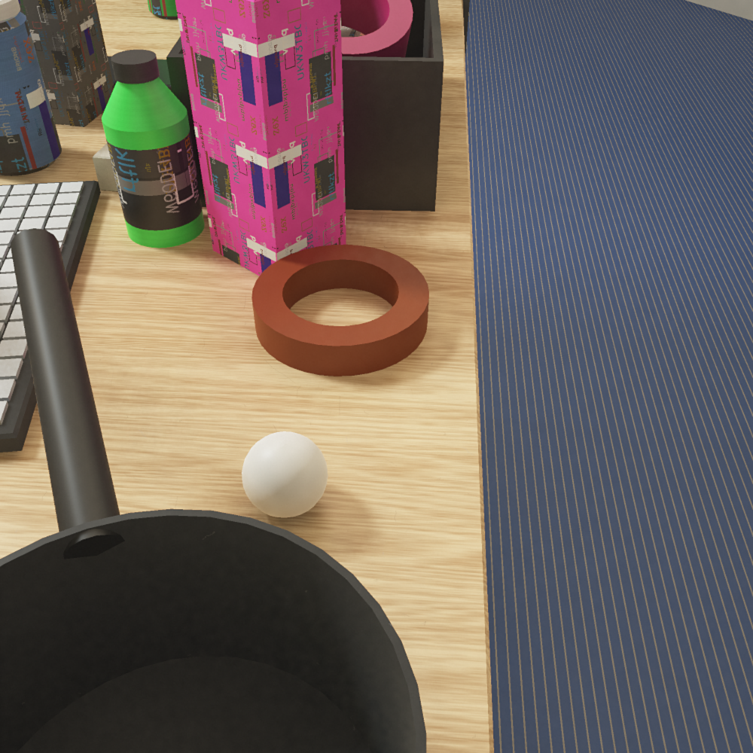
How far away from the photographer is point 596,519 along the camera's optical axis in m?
1.429

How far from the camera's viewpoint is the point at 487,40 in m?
3.424

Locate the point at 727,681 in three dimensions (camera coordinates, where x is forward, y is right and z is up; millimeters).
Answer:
(1196, 531, -461)

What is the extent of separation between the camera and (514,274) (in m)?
2.035

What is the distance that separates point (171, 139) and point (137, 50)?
0.063 m

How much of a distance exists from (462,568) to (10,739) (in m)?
0.203

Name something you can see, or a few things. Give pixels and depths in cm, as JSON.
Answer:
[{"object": "bottle", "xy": [151, 154], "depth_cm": 55.2}]

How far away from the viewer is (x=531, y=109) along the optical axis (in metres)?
2.851

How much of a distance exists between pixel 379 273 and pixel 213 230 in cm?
13.4

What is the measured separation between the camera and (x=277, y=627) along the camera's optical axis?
31.6 cm

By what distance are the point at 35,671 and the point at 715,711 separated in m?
1.129

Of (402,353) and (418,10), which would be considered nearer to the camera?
(402,353)

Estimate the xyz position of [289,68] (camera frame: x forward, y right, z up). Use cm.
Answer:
(47.6, -5.2, 18.6)

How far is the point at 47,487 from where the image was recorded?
418 mm

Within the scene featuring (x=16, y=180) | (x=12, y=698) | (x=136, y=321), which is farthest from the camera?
(x=16, y=180)

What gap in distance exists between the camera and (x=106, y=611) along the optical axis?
1.008 ft

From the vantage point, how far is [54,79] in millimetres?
739

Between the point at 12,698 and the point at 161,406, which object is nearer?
the point at 12,698
